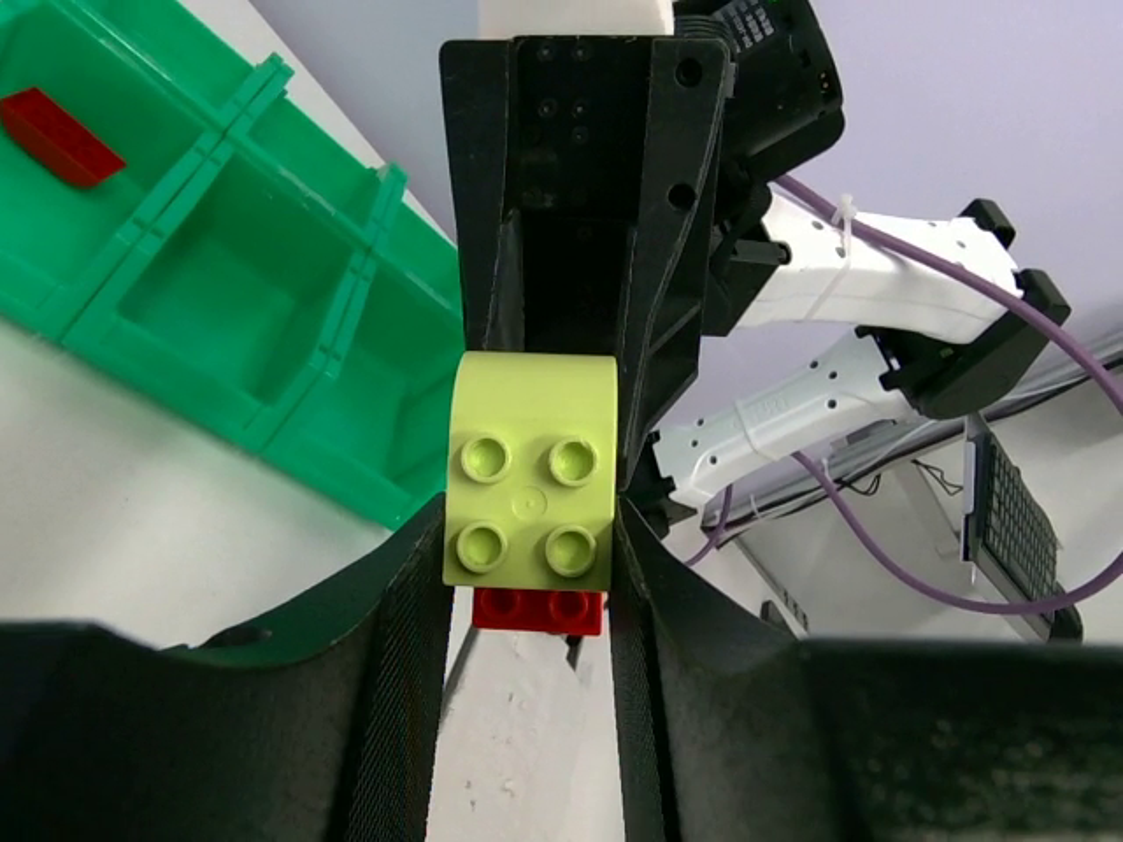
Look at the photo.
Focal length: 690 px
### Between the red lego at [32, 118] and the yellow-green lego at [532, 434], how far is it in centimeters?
46.3 cm

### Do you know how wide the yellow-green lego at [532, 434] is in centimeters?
3.1 cm

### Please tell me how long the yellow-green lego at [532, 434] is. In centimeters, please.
4.5 cm

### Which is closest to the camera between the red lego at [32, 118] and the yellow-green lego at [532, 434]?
the yellow-green lego

